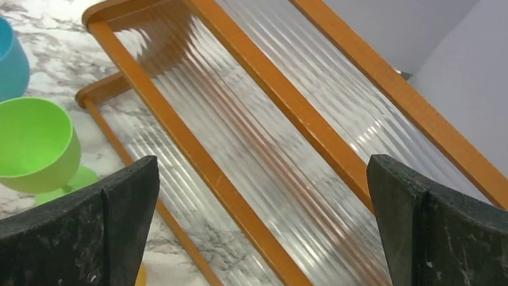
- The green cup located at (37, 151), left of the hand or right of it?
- For the green cup located at (37, 151), it's left.
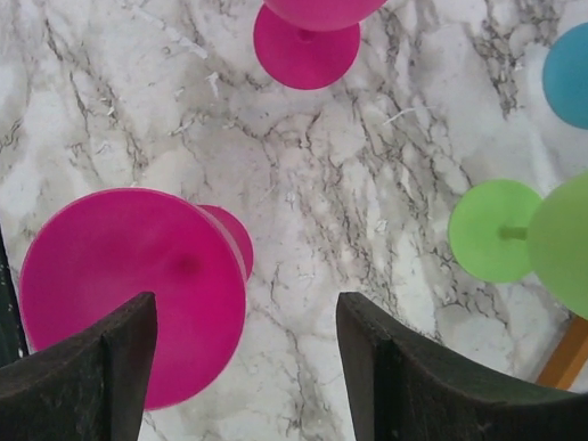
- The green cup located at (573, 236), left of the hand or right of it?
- For the green cup located at (573, 236), it's right.
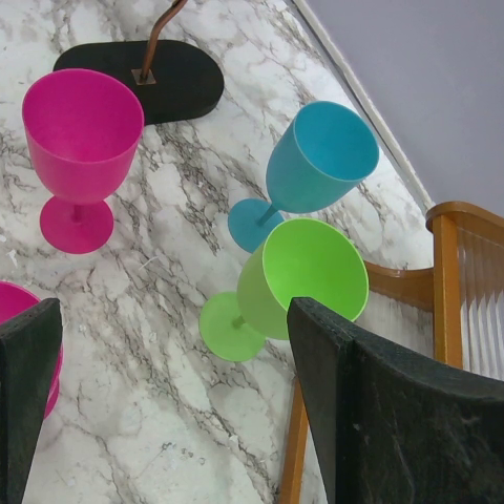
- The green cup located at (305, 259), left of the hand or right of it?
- For the green cup located at (305, 259), it's right.
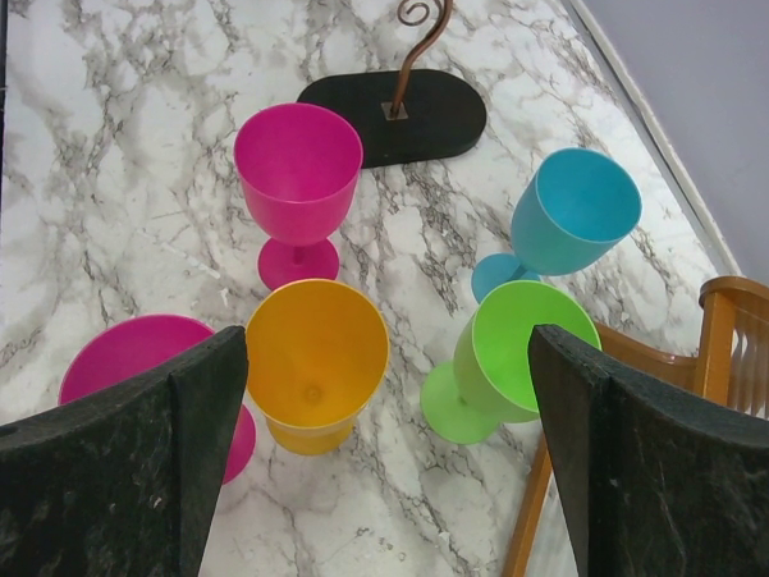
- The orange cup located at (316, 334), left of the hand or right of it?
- For the orange cup located at (316, 334), it's left.
